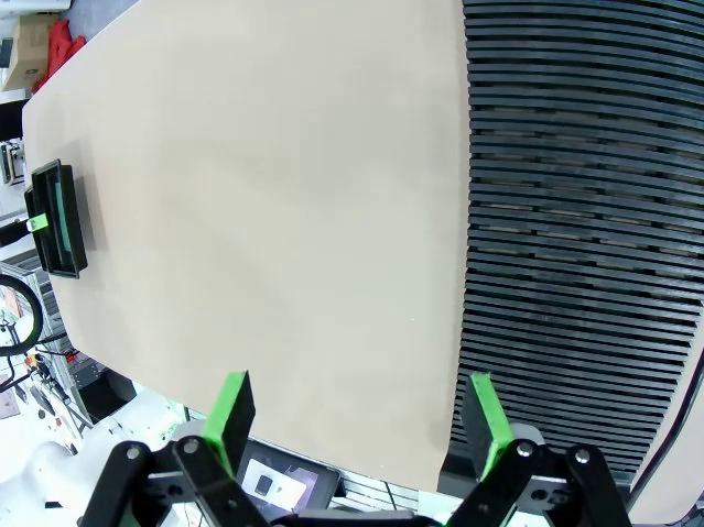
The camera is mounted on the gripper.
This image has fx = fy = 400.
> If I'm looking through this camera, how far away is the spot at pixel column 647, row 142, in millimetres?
184 millimetres
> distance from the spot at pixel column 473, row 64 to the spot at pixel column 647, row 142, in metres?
0.121 metres
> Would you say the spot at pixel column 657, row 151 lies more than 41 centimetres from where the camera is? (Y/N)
N
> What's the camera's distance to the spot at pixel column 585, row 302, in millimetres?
234 millimetres
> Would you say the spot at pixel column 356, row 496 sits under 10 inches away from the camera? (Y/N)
N
